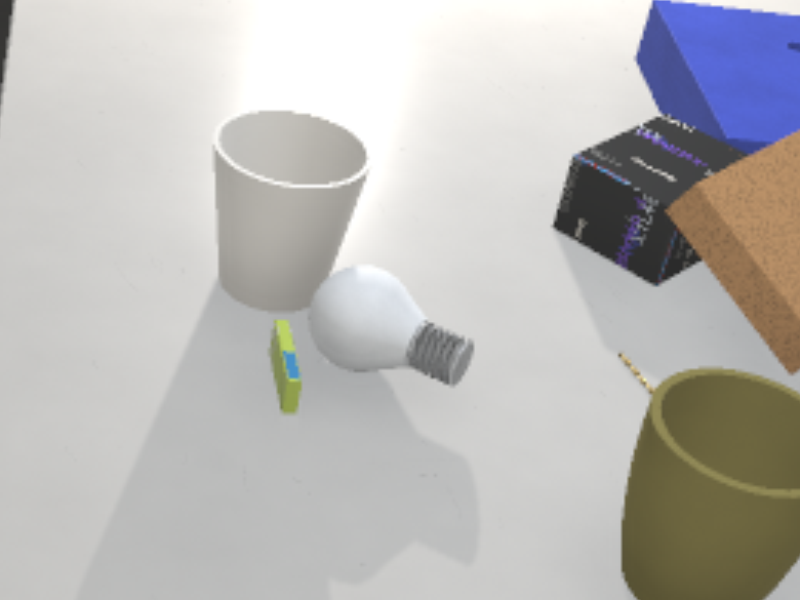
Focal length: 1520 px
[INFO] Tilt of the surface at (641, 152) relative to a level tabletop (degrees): 0 deg
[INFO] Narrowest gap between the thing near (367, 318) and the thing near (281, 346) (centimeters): 1.0 centimeters
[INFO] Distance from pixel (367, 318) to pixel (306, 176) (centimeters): 12.3 centimeters
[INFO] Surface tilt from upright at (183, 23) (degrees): 90 deg
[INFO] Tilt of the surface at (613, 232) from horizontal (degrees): 90 deg
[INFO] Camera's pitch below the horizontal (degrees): 33 deg
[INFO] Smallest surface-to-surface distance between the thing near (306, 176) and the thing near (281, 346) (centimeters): 3.4 centimeters
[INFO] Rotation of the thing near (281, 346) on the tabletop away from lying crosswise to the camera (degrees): 79 deg
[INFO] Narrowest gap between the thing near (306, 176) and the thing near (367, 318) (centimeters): 1.8 centimeters
